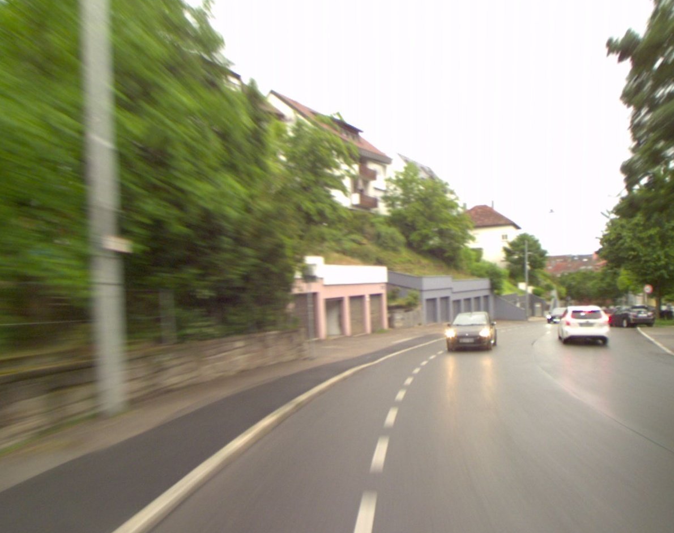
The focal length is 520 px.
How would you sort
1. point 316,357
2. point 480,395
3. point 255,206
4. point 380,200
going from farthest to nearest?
point 380,200, point 316,357, point 255,206, point 480,395

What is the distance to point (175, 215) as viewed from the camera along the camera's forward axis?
402 inches

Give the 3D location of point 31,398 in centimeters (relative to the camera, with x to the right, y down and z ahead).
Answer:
(-355, 155, 611)

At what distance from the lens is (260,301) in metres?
14.2

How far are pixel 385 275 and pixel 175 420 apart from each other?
27114 millimetres

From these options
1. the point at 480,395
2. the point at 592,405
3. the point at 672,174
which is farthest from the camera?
the point at 672,174

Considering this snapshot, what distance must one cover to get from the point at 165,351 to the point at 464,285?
40407 mm

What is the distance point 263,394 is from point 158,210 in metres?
3.74

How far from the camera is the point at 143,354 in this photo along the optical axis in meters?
9.12

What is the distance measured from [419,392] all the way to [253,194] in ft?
22.6

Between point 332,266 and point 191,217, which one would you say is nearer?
point 191,217

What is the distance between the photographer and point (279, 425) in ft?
23.3

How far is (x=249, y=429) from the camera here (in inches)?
270

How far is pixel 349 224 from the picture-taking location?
143ft

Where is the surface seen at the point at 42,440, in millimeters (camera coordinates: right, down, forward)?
(-3494, 2085, 6181)

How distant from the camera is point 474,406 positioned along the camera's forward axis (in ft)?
27.7

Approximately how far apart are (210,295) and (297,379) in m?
2.72

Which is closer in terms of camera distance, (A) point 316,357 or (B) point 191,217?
(B) point 191,217

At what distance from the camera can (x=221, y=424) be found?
7.14 m

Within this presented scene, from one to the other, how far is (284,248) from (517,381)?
625cm

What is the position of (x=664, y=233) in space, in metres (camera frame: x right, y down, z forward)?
(22.85, -2.26, 35.07)

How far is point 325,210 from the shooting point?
26.7m

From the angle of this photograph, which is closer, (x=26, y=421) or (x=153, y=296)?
(x=26, y=421)
